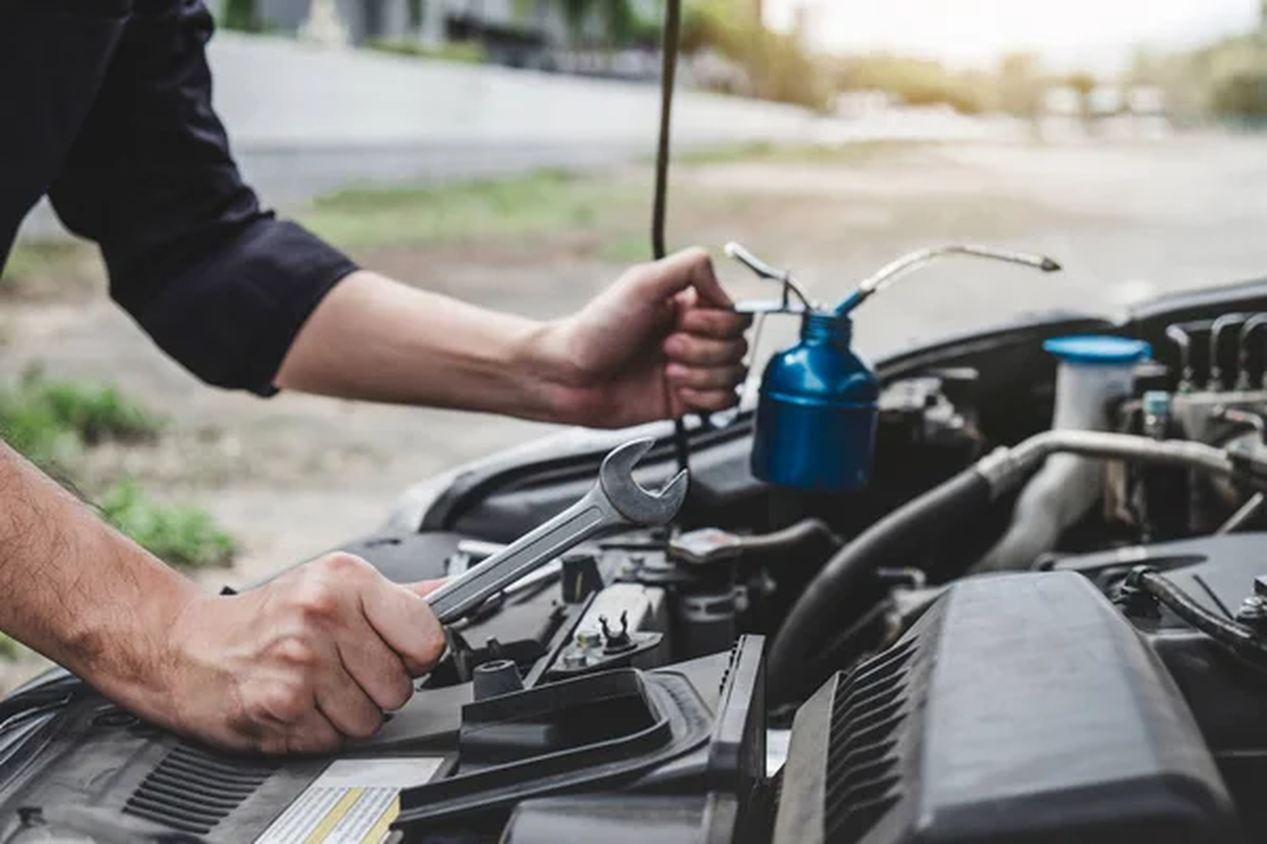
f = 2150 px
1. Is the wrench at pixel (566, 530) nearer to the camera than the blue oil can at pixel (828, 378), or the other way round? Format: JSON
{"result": "wrench"}
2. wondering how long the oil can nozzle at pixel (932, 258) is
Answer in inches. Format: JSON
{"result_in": 5.9}
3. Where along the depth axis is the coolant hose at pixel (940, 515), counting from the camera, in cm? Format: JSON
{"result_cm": 151.2}
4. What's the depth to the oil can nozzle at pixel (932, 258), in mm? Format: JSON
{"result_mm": 1492}
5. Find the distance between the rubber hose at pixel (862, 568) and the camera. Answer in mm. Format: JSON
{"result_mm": 1493}
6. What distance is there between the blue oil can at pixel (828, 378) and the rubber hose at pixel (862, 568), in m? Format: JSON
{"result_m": 0.142}
